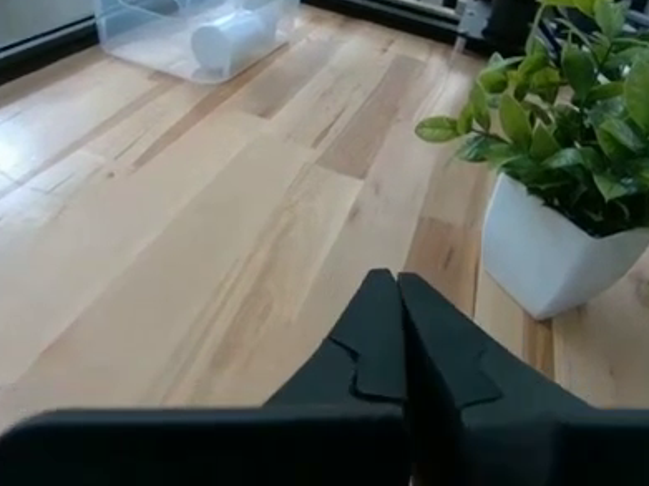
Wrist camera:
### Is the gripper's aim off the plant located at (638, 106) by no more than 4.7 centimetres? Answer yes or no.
No

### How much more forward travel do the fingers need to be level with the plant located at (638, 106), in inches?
About 4.8 inches

